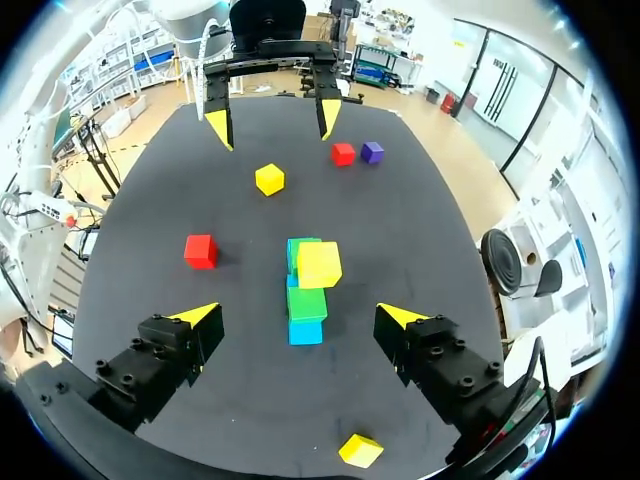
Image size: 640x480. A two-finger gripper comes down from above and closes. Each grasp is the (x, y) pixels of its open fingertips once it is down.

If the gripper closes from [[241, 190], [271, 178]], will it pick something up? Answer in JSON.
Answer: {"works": false, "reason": "finger_hits_object"}

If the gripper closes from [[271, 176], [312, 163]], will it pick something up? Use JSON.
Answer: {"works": false, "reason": "finger_hits_object"}

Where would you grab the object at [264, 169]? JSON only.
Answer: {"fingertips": [[252, 176], [284, 193]]}

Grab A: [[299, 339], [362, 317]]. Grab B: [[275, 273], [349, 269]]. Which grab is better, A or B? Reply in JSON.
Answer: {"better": "B", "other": "slips"}

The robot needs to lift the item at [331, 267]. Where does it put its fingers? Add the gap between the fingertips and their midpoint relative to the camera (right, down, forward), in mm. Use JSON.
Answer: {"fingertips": [[269, 304], [350, 269]], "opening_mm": 80, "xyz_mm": [5, 47, 179]}

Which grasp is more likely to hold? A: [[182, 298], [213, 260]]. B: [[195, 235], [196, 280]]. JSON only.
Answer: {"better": "B", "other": "finger_hits_object"}

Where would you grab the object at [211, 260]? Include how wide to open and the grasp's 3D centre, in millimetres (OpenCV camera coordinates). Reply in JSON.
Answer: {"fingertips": [[187, 273], [219, 238]], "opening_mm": 60, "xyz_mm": [-124, 28, 236]}

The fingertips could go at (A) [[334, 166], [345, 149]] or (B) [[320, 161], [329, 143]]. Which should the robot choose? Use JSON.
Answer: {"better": "A", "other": "slips"}

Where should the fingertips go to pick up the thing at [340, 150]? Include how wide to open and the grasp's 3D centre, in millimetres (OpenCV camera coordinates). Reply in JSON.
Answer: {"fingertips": [[327, 148], [344, 168]], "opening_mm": 61, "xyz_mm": [53, -133, 361]}

